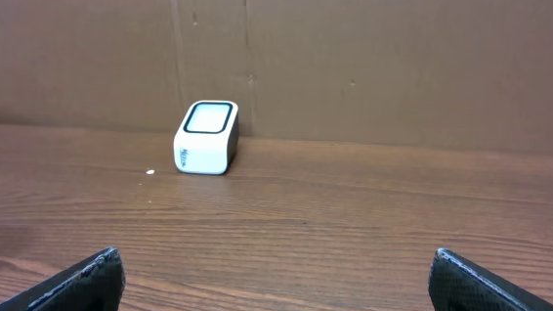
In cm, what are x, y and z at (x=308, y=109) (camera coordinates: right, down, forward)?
(6.2, -9.1, 62.0)

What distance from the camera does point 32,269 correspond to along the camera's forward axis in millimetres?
341

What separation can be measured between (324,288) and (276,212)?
5.28 inches

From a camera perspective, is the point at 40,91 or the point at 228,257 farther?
the point at 40,91

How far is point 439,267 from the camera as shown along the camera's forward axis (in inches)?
3.54

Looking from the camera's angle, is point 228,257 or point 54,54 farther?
point 54,54

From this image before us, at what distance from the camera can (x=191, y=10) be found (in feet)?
1.895

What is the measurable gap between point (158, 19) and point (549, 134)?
74.5 centimetres

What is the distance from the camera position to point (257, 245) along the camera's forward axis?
370mm

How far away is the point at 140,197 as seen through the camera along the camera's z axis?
464 millimetres

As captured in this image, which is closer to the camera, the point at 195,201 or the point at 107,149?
the point at 195,201

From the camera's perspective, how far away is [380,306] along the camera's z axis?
29.6 cm

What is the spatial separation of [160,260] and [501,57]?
60.1cm

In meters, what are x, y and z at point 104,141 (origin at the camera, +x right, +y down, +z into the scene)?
(-0.360, -0.030, 0.656)

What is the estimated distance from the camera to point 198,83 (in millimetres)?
638

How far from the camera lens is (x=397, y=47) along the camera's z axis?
21.41 inches

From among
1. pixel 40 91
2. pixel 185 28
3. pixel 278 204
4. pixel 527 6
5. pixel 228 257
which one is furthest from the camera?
pixel 40 91

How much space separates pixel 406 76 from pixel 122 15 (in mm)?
550

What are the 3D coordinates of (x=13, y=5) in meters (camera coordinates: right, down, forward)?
(-0.543, -0.309, 0.638)

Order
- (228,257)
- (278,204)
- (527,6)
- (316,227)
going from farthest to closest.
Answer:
(527,6), (278,204), (316,227), (228,257)

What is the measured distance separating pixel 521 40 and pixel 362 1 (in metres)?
0.262

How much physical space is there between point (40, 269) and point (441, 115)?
63.8 cm

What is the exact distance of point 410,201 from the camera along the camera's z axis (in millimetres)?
445
